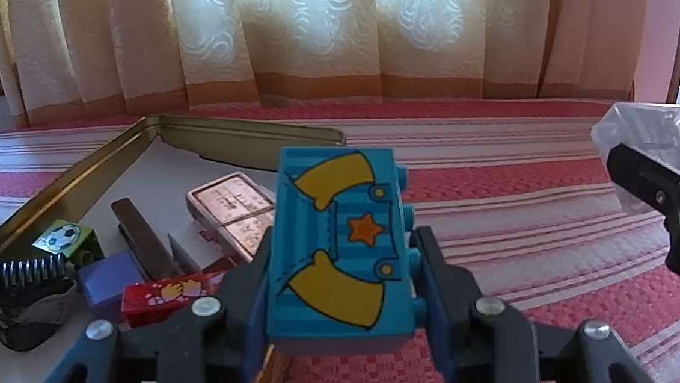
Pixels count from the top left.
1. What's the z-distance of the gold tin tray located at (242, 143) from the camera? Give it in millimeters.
About 313 mm
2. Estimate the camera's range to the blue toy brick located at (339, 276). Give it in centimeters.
About 9.2 cm
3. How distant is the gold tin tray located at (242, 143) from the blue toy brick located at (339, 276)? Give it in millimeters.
About 241 mm
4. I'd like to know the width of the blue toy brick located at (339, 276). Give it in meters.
About 0.037 m
